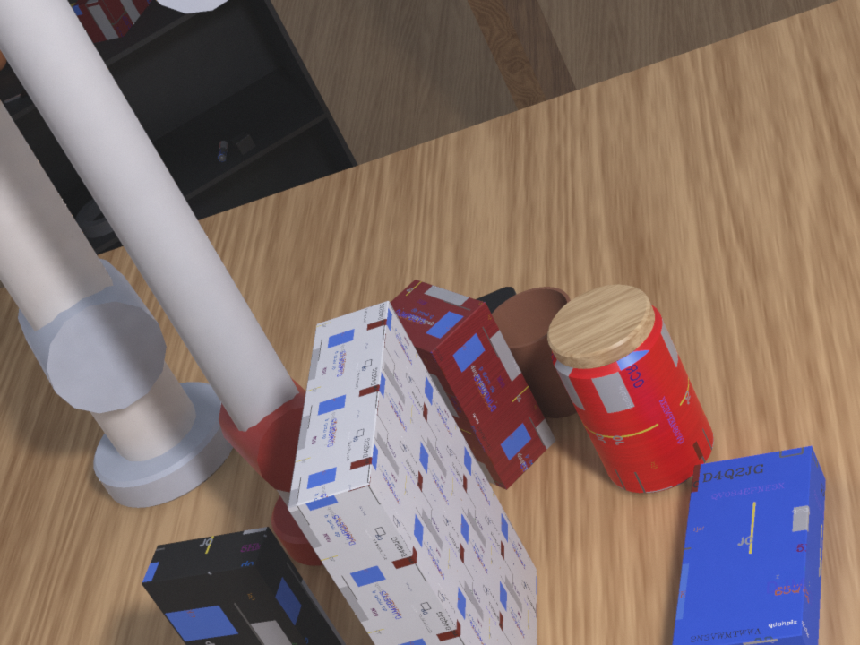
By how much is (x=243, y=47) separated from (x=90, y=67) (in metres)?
2.077

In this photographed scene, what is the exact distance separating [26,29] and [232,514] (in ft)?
1.775

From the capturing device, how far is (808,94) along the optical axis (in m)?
1.760

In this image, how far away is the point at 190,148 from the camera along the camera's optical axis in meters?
3.257

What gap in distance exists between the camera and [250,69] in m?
3.348

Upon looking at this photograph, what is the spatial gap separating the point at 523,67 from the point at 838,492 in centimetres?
161.9

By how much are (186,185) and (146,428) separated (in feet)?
5.026

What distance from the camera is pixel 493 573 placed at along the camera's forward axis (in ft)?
4.233

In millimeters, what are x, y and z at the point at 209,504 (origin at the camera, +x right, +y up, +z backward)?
(-201, -166, -1648)

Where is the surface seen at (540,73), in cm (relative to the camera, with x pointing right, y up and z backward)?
(17.7, 40.0, -291.1)

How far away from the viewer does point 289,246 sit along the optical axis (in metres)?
1.950

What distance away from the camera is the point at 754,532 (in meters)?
1.284

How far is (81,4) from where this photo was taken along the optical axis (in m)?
3.001

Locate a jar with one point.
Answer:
[630, 388]

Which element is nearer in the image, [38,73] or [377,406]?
[377,406]

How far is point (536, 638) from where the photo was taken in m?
1.344

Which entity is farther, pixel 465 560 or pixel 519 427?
pixel 519 427

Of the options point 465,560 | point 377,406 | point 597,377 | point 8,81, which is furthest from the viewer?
point 8,81
